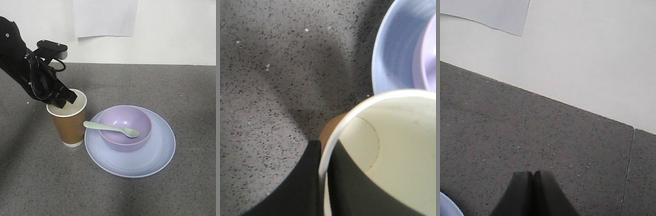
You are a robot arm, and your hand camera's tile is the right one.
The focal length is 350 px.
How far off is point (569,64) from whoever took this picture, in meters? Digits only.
0.614
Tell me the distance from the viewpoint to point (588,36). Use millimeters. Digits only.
568
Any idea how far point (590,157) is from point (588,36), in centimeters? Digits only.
19.7
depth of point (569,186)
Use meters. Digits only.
0.540
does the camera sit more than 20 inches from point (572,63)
Yep
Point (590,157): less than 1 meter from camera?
Yep
